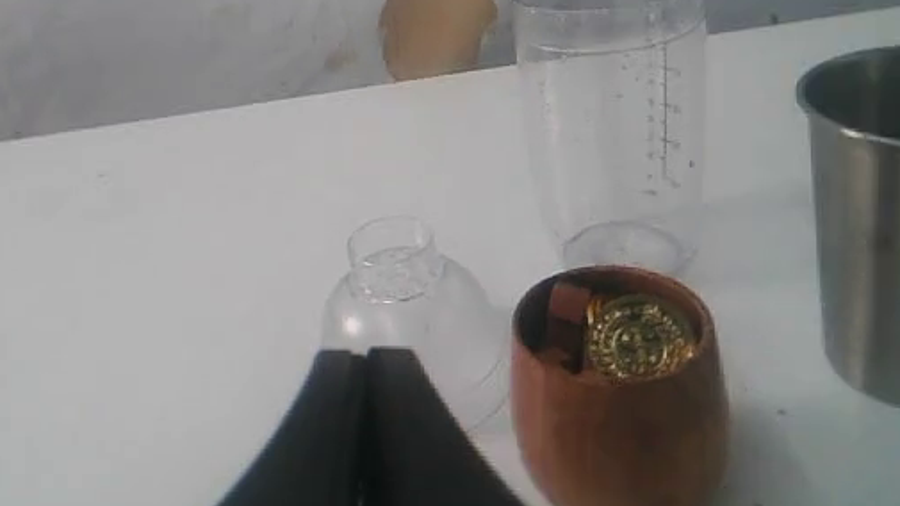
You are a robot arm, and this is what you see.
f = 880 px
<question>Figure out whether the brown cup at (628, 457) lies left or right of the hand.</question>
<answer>I'd say right.</answer>
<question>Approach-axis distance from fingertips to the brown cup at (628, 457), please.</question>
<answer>The brown cup at (628, 457): 13.3 cm.</answer>
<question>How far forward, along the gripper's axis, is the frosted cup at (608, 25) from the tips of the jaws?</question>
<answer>Something like 28.5 cm.</answer>
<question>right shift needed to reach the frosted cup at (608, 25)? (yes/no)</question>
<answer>yes</answer>
